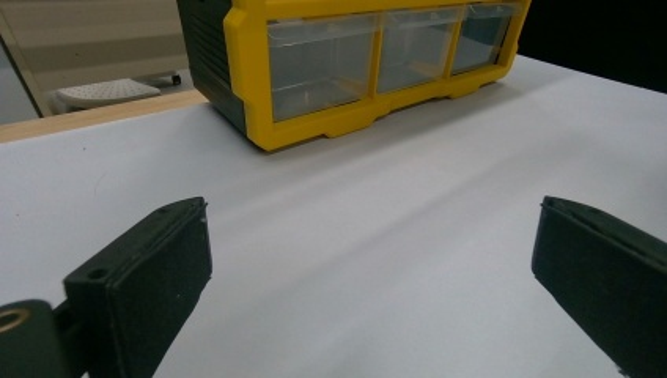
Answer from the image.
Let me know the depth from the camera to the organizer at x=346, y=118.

approximately 32.0cm

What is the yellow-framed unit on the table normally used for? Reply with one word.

Storage

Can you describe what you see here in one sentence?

My two dark gripper fingers are open over a white tabletop, with a yellow-framed organizer with clear-fronted drawers standing further back.

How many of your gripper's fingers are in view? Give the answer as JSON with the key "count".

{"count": 2}

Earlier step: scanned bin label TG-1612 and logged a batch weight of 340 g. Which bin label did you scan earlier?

TG-1612

